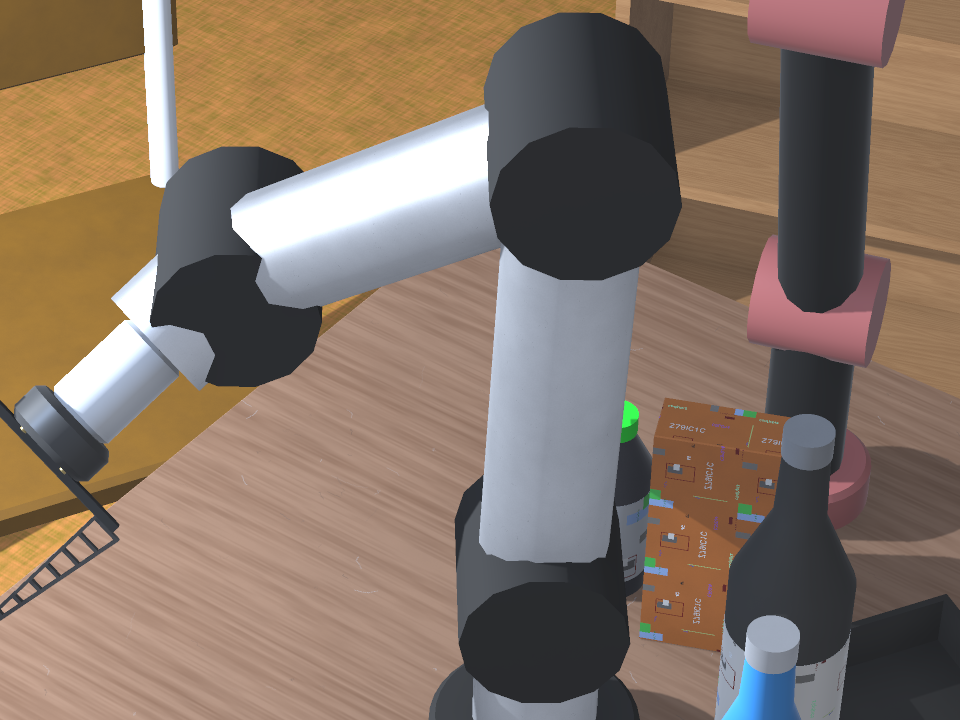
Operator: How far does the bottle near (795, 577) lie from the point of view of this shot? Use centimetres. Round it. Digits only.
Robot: 182
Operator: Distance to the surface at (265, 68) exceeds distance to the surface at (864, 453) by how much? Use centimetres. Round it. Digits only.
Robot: 189
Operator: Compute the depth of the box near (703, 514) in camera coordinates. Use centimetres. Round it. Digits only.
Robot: 200
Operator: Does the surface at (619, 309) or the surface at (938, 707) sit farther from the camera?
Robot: surface at (938, 707)
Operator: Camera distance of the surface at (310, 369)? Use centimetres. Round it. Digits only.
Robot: 230
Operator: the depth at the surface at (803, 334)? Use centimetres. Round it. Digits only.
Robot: 207
